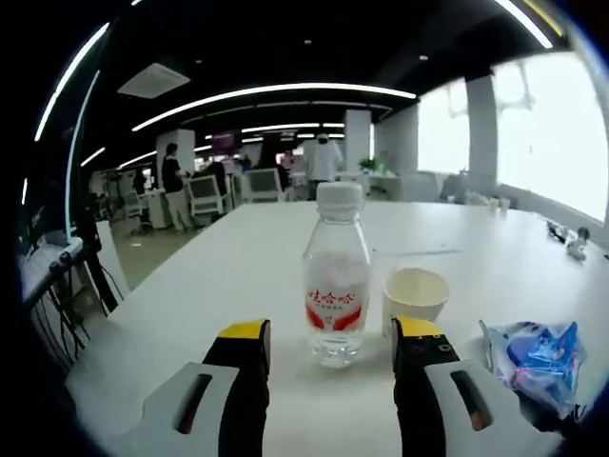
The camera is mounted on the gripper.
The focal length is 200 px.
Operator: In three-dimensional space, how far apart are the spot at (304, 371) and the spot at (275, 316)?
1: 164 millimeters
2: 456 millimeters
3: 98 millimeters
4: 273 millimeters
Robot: 3
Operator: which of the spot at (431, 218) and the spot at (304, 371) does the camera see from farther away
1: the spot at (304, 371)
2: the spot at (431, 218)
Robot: 2
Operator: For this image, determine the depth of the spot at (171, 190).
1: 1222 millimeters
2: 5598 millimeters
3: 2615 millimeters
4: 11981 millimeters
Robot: 3
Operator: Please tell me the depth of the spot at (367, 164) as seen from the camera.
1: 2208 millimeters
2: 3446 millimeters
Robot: 2
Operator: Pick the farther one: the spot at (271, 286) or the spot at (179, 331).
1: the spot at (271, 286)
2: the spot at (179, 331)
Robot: 1
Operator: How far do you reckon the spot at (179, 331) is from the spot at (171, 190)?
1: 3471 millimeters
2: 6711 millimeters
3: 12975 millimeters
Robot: 1
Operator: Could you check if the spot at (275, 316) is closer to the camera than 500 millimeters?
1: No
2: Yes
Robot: 2
